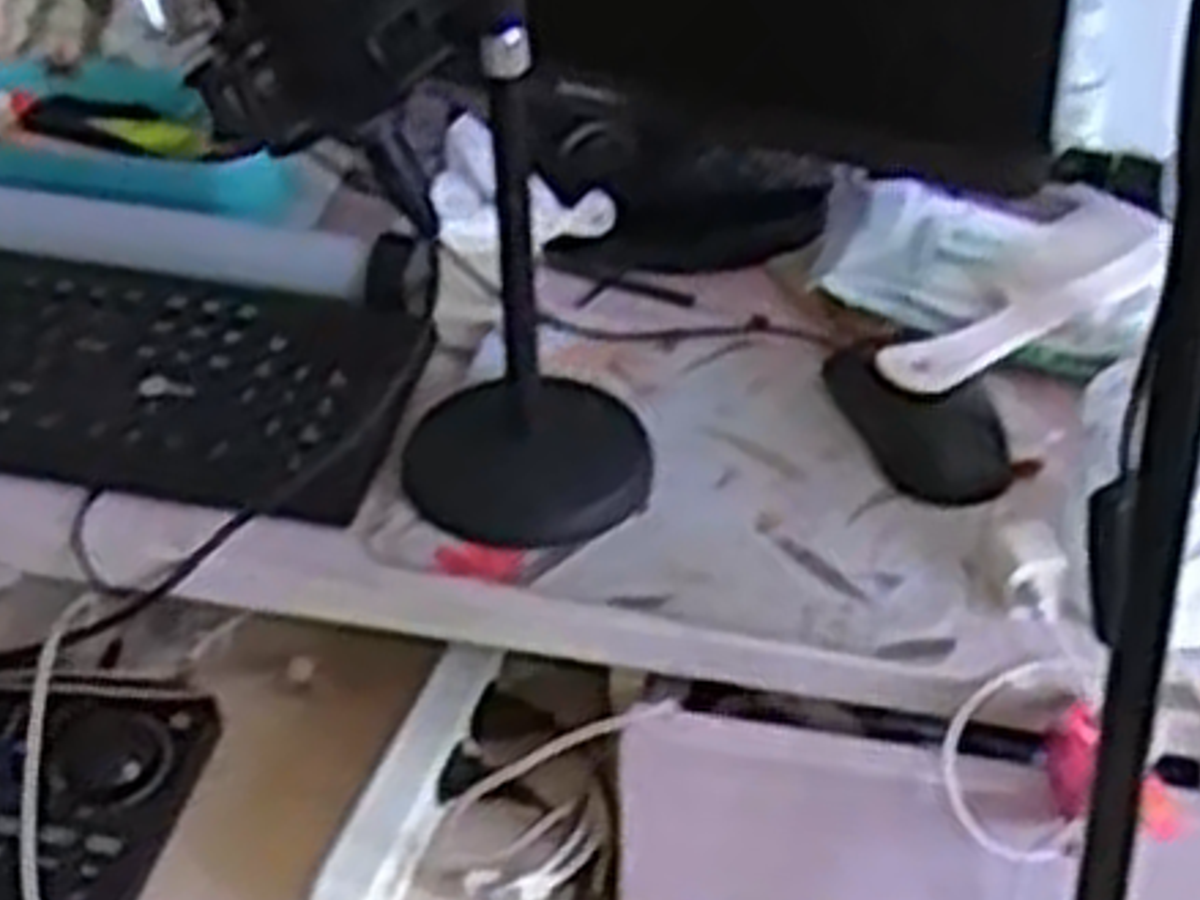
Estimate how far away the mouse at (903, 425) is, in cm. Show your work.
Opposite edges: (862, 343), (972, 506)
Real span: about 9.1 cm
Apparent span = sqrt((972 - 862)^2 + (506 - 343)^2) = 197 px
Focal length: about 2020 px
Distance = focal length * real span / apparent span = 2020 * 9.1 / 197 = 93.3 cm
